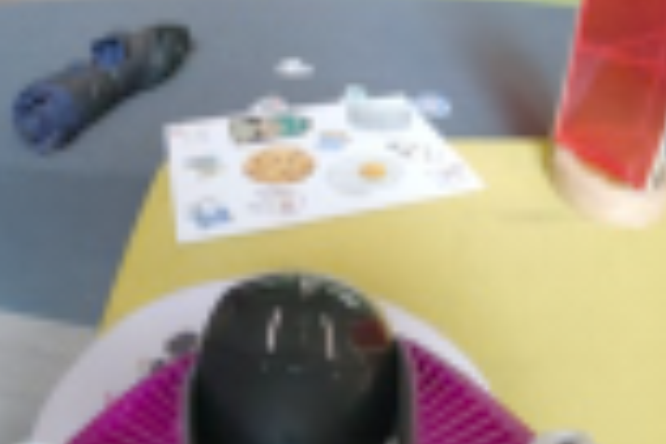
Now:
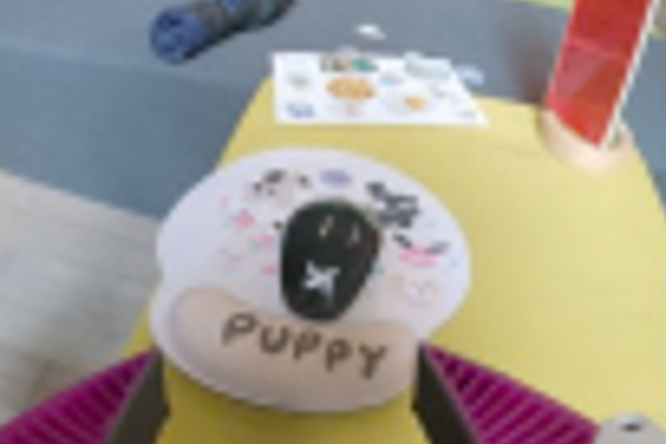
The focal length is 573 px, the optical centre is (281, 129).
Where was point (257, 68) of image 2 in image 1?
[152, 149]
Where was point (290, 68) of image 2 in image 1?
[190, 148]
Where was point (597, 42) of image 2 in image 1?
[626, 47]
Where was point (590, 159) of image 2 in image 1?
[632, 209]
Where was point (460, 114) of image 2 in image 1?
[440, 176]
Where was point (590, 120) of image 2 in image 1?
[625, 154]
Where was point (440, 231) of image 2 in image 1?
hidden
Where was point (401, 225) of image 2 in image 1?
hidden
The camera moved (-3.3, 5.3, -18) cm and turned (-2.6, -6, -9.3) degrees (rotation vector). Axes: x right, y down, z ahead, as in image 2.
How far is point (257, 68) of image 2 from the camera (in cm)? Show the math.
In image 1: (152, 149)
Lens distortion: small
Corrected for the turn = (152, 149) rotated by (2.6, 6, 9.3) degrees = (214, 107)
Disparity in x = 214 − 257 = -43 px
Pixels from centre = 214 − 281 = -67 px
Depth = (focal length × move right − pixels from centre × move ahead) ÷ disparity = (573 × (-3.3) − (-67) × (-18)) ÷ (-43) = (-1890.9 − 1206) ÷ (-43) = -3096.9 ÷ (-43) = 72.0 cm
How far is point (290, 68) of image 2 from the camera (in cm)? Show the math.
In image 1: (190, 148)
Lens distortion: small
Corrected for the turn = (190, 148) rotated by (2.6, 6, 9.3) degrees = (251, 112)
Disparity in y = 112 − 68 = 44 px
Pixels from centre = 112 − 129 = -17 px
Depth = (focal length × move down − pixels from centre × move ahead) ÷ disparity = (573 × 5.3 − (-17) × (-18)) ÷ 44 = (3036.9 − 306) ÷ 44 = 2730.9 ÷ 44 = 62.1 cm
